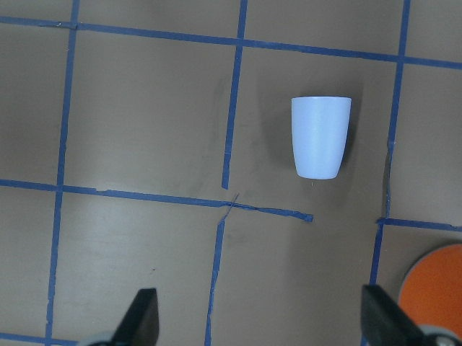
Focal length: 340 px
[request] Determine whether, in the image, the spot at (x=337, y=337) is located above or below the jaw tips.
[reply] below
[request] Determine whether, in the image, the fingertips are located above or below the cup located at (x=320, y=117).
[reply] below
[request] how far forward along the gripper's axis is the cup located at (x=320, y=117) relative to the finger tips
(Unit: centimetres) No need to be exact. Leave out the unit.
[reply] 27
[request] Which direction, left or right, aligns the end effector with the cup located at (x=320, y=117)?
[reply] right
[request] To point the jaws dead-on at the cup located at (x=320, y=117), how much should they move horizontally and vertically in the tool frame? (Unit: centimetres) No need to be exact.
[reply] 10 right, 10 up
